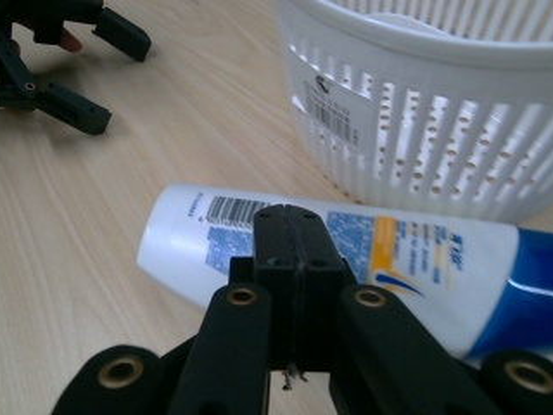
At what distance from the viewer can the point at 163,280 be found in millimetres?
157

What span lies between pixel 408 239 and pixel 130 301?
0.429 ft

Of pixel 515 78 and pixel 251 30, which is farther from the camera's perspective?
pixel 251 30

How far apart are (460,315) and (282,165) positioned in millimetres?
121

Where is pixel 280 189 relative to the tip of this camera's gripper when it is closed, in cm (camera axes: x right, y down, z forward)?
(0.2, -1.7, 9.7)

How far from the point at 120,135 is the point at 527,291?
23.8 centimetres

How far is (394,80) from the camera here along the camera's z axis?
0.120 metres

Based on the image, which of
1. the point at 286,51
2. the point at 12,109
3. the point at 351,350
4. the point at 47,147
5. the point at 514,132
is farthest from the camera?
the point at 12,109

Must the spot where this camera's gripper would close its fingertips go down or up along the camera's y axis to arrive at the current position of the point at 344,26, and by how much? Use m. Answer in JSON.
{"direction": "up", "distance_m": 0.062}

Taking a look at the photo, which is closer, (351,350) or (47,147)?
(351,350)

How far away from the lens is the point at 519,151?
0.129m

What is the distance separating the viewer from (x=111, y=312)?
17.8cm

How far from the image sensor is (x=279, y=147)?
0.746 ft

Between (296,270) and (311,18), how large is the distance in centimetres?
9.3

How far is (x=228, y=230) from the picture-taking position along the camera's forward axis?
155 millimetres

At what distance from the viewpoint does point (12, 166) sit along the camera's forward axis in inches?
9.61

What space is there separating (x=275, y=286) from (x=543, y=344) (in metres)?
0.108

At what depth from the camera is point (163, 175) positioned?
0.225 meters

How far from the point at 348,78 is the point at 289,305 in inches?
3.59

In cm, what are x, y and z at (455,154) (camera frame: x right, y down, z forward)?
(6.5, -1.9, 14.2)

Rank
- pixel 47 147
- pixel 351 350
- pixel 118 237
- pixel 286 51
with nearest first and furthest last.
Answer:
pixel 351 350 → pixel 286 51 → pixel 118 237 → pixel 47 147

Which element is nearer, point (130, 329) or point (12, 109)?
point (130, 329)

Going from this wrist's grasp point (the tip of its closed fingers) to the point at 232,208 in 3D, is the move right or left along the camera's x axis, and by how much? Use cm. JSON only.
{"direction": "left", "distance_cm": 1.9}

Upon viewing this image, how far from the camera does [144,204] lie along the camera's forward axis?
213mm

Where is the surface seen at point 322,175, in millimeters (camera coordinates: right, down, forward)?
(25, -18, 212)

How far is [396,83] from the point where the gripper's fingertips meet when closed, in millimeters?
59

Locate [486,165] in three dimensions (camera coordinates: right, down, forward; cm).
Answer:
(7.2, -1.5, 13.5)
